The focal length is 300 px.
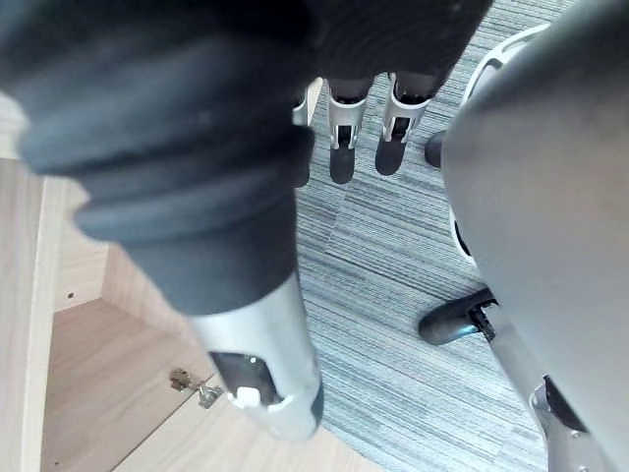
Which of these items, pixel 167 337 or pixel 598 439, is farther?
pixel 167 337

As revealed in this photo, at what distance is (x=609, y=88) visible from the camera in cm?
7.2

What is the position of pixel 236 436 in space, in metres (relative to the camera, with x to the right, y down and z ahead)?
(-0.121, 0.329, 0.518)

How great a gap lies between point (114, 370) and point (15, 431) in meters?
0.30

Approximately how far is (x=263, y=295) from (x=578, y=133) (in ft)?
0.31

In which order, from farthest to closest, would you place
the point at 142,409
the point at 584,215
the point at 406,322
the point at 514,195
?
the point at 406,322 → the point at 142,409 → the point at 514,195 → the point at 584,215

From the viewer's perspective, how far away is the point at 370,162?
0.58 m

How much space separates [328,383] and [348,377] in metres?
0.05

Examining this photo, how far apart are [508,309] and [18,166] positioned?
0.31 meters

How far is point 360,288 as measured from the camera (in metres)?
0.63

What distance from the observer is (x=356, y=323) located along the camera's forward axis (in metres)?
0.64

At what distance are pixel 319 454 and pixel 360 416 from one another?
139mm

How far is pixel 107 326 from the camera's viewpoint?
63.2cm

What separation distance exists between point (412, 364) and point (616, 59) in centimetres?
63.8

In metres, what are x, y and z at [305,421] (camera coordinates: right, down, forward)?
(0.000, 0.056, 0.095)

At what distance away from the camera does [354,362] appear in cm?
65.6

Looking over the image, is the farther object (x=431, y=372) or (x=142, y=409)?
(x=431, y=372)

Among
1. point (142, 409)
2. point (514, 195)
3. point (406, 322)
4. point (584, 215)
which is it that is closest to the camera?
point (584, 215)

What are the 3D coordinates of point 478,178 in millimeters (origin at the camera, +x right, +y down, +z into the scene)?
(72, -29, 125)

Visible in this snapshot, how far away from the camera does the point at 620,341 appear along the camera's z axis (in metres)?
0.08

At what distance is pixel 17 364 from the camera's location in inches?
9.43

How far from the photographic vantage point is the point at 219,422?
0.53m

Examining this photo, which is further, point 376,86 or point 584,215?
point 376,86
